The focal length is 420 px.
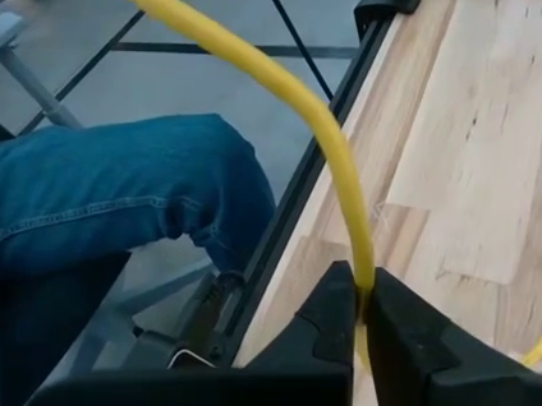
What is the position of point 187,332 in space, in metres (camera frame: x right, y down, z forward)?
(-0.041, 0.066, 0.214)

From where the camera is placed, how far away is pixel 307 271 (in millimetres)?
258

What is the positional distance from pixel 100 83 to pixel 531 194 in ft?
7.231

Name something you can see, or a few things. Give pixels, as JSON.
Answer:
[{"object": "yellow cord", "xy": [353, 203]}]

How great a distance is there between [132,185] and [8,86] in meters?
2.374

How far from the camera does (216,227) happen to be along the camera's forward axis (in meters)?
0.540

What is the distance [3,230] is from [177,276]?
0.492 m

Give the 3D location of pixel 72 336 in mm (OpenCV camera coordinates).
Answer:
(-323, 220, 716)

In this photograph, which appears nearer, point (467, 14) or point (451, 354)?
point (451, 354)

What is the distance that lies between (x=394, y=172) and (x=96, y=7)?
2972mm

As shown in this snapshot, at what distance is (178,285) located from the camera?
1.088m

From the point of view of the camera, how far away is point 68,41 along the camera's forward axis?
2551 millimetres

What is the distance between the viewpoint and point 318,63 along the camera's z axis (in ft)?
5.348

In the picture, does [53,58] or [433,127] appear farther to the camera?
[53,58]

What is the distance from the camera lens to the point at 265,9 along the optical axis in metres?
2.039

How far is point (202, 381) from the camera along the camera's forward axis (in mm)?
35

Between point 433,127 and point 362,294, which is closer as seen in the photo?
point 362,294

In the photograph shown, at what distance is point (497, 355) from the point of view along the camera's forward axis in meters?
0.059
